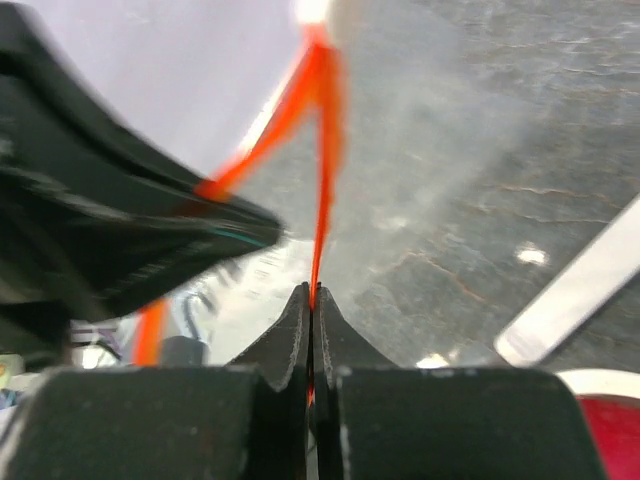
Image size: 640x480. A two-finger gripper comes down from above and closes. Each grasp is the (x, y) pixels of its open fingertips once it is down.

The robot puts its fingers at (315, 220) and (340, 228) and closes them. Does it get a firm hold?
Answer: Yes

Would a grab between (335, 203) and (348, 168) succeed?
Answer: Yes

